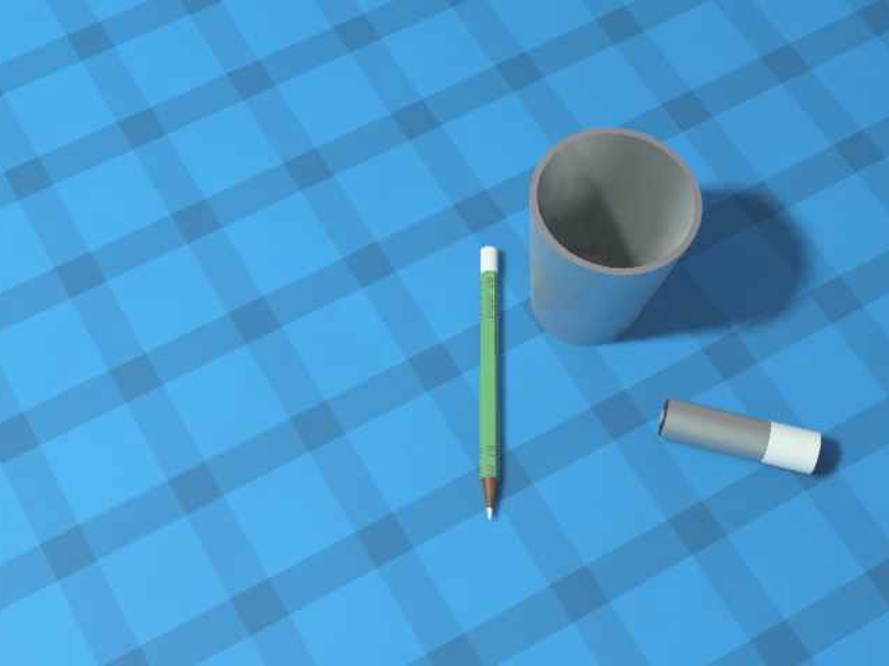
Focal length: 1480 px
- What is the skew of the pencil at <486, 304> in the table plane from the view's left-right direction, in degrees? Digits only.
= 89
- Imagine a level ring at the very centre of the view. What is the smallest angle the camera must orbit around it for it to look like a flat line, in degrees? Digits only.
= 63
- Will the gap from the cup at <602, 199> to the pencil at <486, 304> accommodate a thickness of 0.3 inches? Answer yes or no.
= Yes
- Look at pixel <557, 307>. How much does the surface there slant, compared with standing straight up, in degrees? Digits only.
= 7
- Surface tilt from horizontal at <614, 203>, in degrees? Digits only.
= 83
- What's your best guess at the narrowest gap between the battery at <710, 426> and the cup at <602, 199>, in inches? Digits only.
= 1.4
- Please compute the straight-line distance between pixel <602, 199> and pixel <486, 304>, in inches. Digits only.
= 2.7
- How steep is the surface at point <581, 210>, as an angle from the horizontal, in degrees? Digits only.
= 83
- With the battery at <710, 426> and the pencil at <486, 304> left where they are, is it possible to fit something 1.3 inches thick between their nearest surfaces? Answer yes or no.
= Yes
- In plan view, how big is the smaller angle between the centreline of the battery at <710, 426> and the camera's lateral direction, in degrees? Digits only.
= 13
